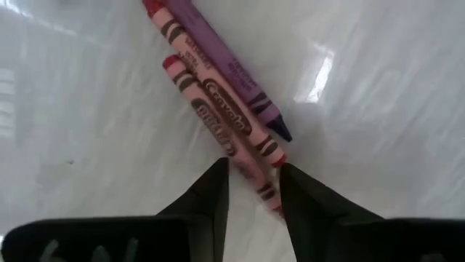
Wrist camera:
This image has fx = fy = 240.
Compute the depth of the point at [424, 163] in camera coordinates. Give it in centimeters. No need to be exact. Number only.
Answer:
10
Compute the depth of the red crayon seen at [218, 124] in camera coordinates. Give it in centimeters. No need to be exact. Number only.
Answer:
10
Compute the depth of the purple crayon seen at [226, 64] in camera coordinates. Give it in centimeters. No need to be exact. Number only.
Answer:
10
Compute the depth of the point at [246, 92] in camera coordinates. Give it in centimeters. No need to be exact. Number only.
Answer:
10
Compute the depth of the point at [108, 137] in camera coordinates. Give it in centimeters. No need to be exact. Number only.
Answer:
11
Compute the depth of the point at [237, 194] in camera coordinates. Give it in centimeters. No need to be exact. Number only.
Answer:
12
